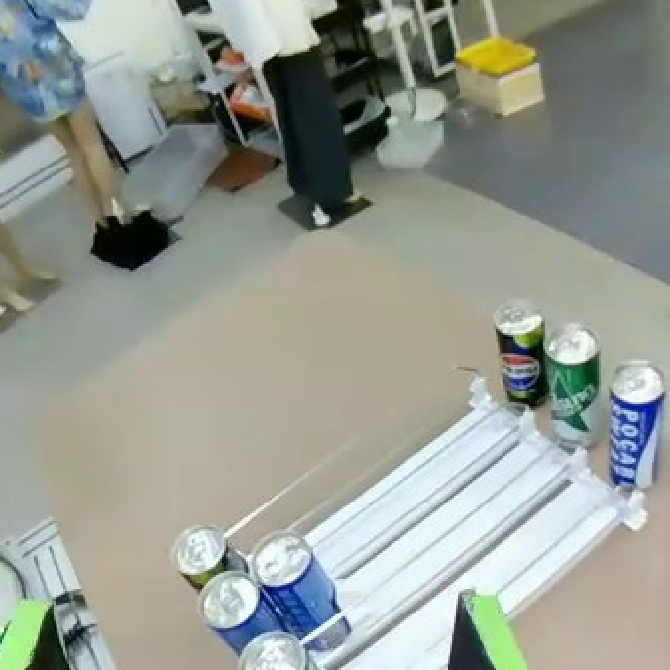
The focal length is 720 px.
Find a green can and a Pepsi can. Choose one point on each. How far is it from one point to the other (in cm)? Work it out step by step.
Green can: pixel (571, 347), depth ≈ 62.2 cm
Pepsi can: pixel (236, 609), depth ≈ 54.4 cm
Offset across the image ≈ 36.8 cm
Depth offset = 62.2 - 54.4 = 7.8 cm
Total distance = √(offset across the image² + depth offset²) = √(36.8² + 7.8²) = 37.6 cm
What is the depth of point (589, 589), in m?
0.587
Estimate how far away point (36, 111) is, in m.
2.655
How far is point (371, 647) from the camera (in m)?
0.620
